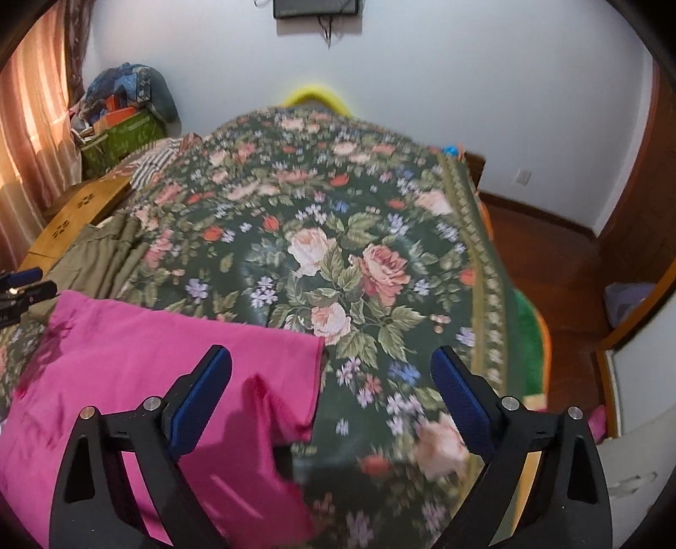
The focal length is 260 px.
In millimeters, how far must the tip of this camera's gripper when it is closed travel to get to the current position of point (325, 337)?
82

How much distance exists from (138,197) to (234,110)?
107.8cm

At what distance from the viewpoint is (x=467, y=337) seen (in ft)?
0.70

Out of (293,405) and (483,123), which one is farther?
(483,123)

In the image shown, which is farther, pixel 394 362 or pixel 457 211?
pixel 457 211

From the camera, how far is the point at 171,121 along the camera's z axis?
1.20m

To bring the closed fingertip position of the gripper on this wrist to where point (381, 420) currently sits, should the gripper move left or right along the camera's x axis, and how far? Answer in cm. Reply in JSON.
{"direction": "right", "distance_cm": 3.7}

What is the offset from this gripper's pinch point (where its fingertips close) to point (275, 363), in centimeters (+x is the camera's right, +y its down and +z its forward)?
(-4.0, 2.2, 4.5)

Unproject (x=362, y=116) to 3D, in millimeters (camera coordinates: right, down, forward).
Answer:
(165, -844, 1154)

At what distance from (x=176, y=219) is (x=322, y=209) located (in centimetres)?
18.2

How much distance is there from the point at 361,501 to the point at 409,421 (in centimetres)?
7.3

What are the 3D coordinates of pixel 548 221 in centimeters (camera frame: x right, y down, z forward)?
(151.1, -40.6, 130.3)

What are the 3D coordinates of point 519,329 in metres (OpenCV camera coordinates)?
(0.196, 0.051, 0.216)

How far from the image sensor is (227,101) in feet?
3.75

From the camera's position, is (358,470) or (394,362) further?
(394,362)

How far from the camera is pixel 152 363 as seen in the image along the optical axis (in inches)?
6.72

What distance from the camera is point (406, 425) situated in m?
0.17

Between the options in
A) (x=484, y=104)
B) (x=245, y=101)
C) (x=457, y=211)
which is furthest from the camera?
(x=245, y=101)

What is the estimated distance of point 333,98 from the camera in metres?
1.09

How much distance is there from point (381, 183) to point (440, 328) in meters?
0.21

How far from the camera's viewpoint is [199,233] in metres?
0.26

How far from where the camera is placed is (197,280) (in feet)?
0.77

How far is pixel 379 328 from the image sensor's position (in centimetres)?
21.9

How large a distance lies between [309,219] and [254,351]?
143mm

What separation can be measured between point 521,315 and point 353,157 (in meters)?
0.33

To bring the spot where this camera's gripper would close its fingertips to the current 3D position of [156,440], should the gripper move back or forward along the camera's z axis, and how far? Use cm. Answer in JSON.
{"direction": "back", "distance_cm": 8.1}

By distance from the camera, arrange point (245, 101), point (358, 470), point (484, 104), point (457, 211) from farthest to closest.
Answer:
1. point (245, 101)
2. point (484, 104)
3. point (457, 211)
4. point (358, 470)
